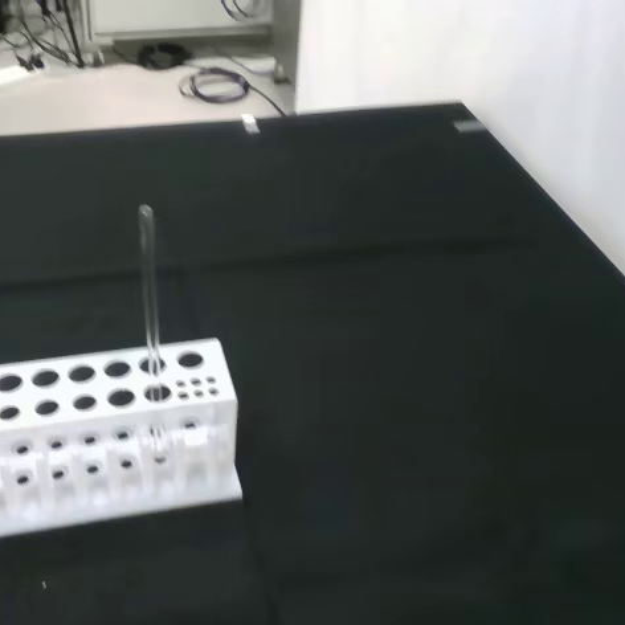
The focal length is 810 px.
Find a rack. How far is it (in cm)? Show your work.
Position in the image: (89, 436)
Endpoints: (76, 355), (98, 520)
Size in the image = √((98 - 76)² + (520 - 355)²) = 166 px
Physical size ≈ 13.3 cm
Depth = focal length · physical size / size in the image = 810 · 13.3 / 166 = 64.9 cm
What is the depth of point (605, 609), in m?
0.60
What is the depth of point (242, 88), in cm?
284.7
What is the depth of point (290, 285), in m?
0.88
